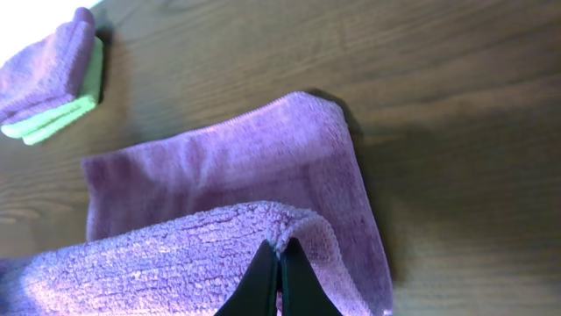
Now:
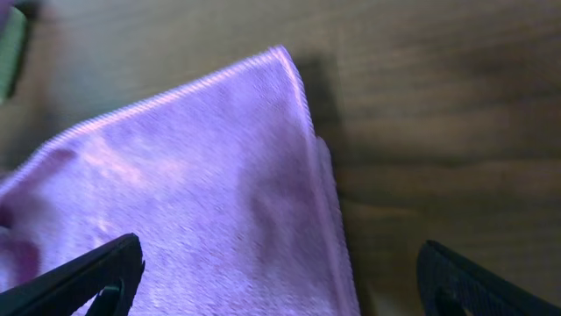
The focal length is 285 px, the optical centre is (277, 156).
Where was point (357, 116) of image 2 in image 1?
[361, 79]
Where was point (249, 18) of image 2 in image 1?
[277, 21]
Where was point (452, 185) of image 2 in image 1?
[429, 115]
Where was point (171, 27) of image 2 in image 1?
[218, 35]
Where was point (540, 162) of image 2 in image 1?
[486, 92]
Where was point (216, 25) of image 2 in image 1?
[252, 29]
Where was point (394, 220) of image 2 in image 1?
[390, 144]
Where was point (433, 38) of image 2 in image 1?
[412, 18]
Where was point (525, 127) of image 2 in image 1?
[476, 70]
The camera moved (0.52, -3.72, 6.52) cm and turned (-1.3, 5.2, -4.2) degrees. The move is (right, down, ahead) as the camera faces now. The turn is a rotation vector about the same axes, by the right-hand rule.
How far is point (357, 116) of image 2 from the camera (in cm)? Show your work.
Same point in image 1: (361, 79)
Lens distortion: small
Corrected for the turn = (361, 79) rotated by (1.3, -5.2, 4.2) degrees = (339, 79)
Parallax in y = 79 - 116 = -37 px
Pixels from centre = 79 - 156 = -77 px
Depth = (focal length * move down - pixels from centre * move ahead) / parallax = (285 * (-3.72) - (-77) * 6.52) / (-37) = (-1060.2 - (-502.04)) / (-37) = -558.16 / (-37) = 15.1 cm
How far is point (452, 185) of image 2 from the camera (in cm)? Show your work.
Same point in image 1: (429, 115)
Lens distortion: small
Corrected for the turn = (429, 115) rotated by (1.3, -5.2, 4.2) degrees = (400, 120)
Parallax in y = 120 - 185 = -65 px
Pixels from centre = 120 - 156 = -36 px
Depth = (focal length * move down - pixels from centre * move ahead) / parallax = (285 * (-3.72) - (-36) * 6.52) / (-65) = (-1060.2 - (-234.72)) / (-65) = -825.48 / (-65) = 12.7 cm
